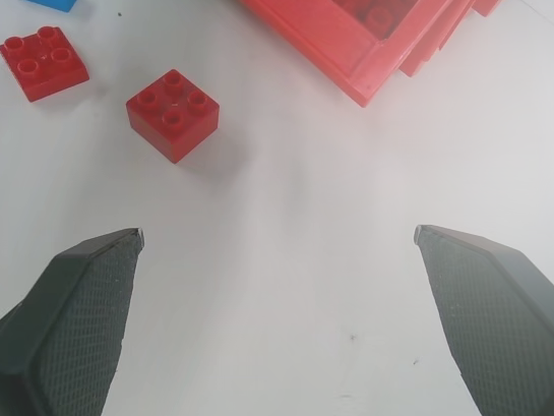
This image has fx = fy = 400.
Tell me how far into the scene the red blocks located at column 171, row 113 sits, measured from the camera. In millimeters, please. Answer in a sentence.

As far as I can tell, the red blocks located at column 171, row 113 are 189 millimetres from the camera.

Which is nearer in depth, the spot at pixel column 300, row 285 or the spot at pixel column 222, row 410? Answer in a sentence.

From the camera's viewpoint, the closer of the spot at pixel column 300, row 285 and the spot at pixel column 222, row 410 is the spot at pixel column 222, row 410.

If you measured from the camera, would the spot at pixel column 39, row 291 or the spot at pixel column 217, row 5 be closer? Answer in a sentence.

Weighing the spot at pixel column 39, row 291 against the spot at pixel column 217, row 5 for camera distance, the nearer is the spot at pixel column 39, row 291.

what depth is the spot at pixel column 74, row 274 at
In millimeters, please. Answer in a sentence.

The estimated depth of the spot at pixel column 74, row 274 from the camera is 69 millimetres.

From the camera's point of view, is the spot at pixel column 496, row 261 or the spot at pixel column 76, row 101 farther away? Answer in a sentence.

Of the two, the spot at pixel column 76, row 101 and the spot at pixel column 496, row 261, the farther is the spot at pixel column 76, row 101.

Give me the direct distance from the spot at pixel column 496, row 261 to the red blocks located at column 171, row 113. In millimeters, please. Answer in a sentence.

The spot at pixel column 496, row 261 and the red blocks located at column 171, row 113 are 155 millimetres apart.

